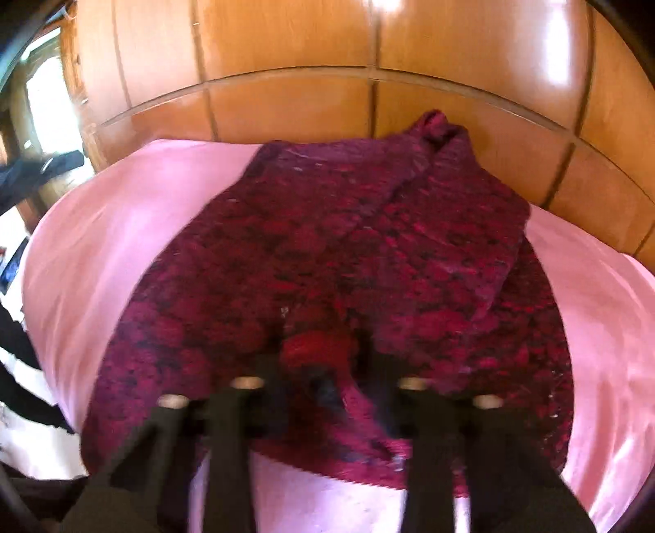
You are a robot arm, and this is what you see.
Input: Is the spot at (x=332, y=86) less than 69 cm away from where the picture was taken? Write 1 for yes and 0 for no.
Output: 1
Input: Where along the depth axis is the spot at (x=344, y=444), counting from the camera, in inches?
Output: 3.9 in
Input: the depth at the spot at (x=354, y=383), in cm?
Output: 9.4 cm
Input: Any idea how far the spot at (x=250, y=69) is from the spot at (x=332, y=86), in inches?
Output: 7.5 in
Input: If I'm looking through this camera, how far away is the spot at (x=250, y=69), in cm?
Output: 38.7 cm
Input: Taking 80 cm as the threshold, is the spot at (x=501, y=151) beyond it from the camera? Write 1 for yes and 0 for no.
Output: 0
